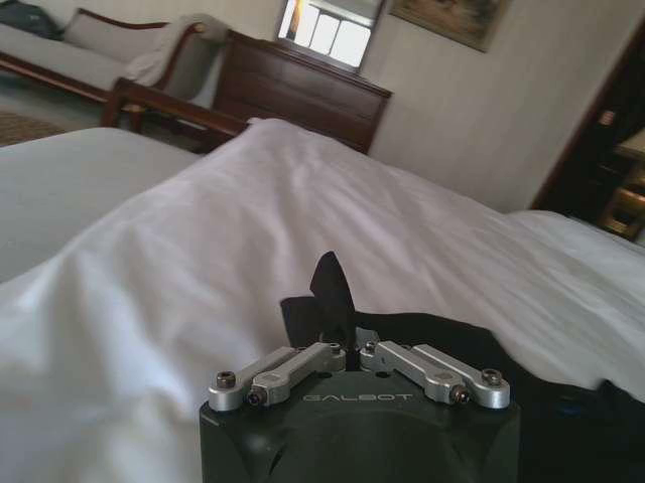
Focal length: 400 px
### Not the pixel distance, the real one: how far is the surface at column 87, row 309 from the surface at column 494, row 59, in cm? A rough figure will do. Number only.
346

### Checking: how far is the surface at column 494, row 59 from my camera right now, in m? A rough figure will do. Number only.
3.03

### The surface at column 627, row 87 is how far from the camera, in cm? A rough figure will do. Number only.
297

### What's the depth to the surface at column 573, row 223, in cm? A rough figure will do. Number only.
132

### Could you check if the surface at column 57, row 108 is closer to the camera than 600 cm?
Yes.

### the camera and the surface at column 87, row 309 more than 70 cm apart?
No.

